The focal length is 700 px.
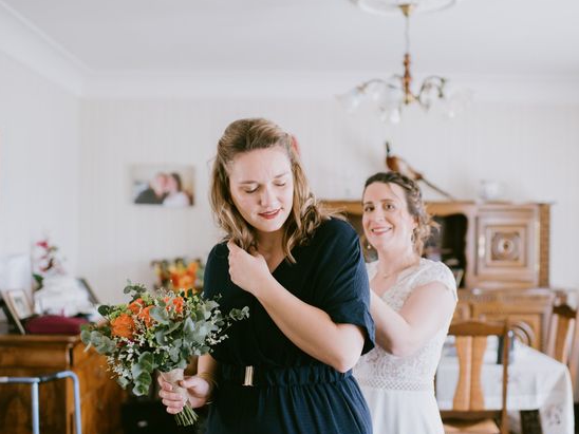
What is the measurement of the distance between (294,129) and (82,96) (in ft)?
5.68

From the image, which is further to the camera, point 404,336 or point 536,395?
point 536,395

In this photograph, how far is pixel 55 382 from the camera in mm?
3524

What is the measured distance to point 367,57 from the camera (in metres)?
5.09

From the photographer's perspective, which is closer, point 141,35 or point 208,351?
point 208,351

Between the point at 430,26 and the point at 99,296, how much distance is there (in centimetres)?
337

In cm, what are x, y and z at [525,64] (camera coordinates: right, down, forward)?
(177, -114, 526)

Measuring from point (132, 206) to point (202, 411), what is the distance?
1775 mm

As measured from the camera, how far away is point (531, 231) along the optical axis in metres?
5.37

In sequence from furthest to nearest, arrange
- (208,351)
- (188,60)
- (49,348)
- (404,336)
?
(188,60), (49,348), (404,336), (208,351)

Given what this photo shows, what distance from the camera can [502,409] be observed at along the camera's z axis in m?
3.51

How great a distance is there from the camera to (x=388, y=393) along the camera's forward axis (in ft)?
7.19

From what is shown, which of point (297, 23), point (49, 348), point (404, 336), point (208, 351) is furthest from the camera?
point (297, 23)

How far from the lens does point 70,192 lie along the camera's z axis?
5522 mm

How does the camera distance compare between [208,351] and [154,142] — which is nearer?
[208,351]

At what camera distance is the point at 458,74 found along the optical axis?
5.64 m

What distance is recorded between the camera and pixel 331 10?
3.90 meters

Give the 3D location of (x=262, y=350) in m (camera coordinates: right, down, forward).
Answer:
(-0.06, 0.28, 1.46)

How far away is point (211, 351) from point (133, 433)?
134 inches

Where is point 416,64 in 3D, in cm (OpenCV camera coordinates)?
(96, -115, 532)

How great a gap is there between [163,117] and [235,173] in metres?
4.47

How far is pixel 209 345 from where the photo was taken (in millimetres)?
1543

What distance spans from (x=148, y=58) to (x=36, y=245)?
1588 millimetres
